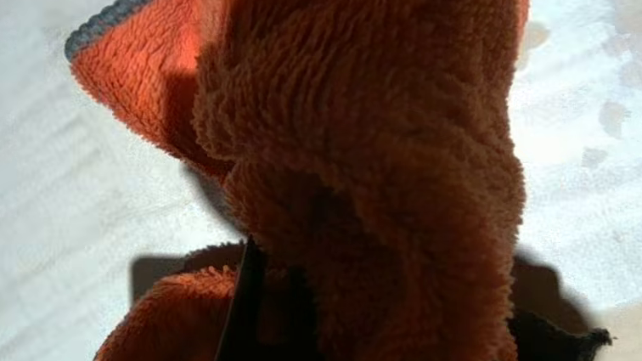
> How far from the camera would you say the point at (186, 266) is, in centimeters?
15.1
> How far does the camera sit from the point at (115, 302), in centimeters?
15.1
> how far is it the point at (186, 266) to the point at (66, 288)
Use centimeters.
3.6
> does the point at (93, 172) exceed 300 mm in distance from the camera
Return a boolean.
false
